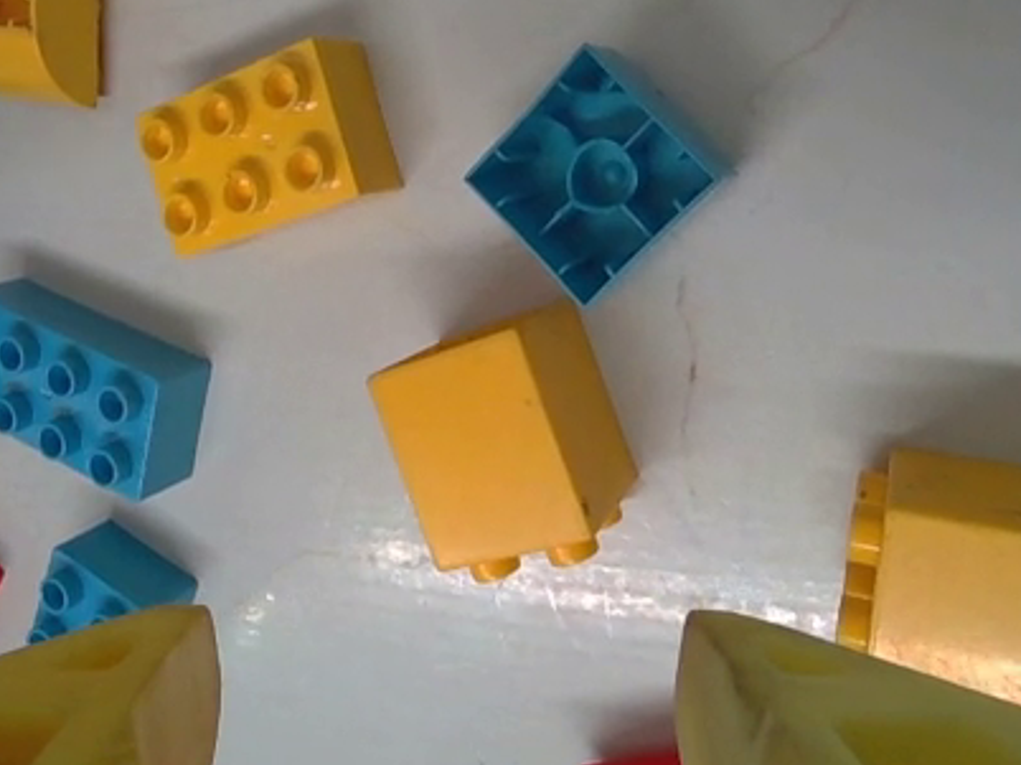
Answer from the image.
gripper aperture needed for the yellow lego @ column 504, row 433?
42 mm.
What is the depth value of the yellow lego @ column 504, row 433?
171 mm.
